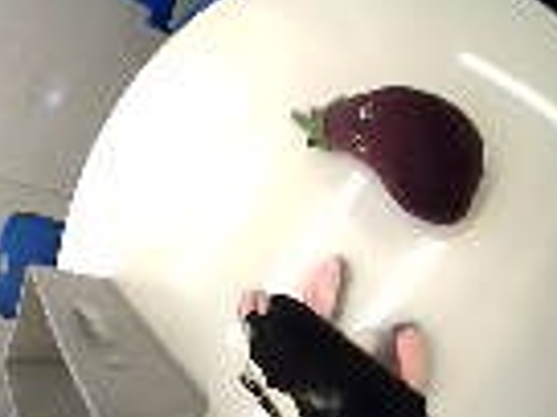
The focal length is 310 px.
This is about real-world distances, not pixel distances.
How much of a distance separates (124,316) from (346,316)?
31.8 cm

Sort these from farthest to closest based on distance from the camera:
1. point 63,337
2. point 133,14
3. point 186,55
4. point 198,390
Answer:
1. point 133,14
2. point 186,55
3. point 198,390
4. point 63,337

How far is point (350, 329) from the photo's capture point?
0.285 m

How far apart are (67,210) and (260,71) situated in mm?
1868

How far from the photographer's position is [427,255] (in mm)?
274

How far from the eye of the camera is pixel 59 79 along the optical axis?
1351 millimetres

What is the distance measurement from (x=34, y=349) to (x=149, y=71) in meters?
0.636

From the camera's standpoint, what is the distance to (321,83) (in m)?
0.383

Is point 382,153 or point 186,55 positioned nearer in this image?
point 382,153

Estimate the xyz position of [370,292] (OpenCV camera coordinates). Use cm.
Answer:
(8.8, 7.4, 28.8)

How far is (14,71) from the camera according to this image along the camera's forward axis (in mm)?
1153

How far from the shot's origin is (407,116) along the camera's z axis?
0.739ft

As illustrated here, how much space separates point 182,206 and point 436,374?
0.382m

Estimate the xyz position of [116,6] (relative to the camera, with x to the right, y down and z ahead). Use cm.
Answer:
(-75.7, -114.0, 138.7)

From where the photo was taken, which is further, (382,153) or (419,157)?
(382,153)

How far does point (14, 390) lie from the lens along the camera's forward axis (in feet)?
1.083

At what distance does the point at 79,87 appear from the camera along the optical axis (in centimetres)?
145.4

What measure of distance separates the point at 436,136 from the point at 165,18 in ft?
4.592

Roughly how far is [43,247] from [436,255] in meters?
1.179

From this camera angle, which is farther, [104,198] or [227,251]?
[104,198]

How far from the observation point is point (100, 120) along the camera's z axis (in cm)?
163.6

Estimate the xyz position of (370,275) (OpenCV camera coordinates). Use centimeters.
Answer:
(8.8, 6.0, 29.3)

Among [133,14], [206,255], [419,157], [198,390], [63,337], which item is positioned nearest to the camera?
[419,157]
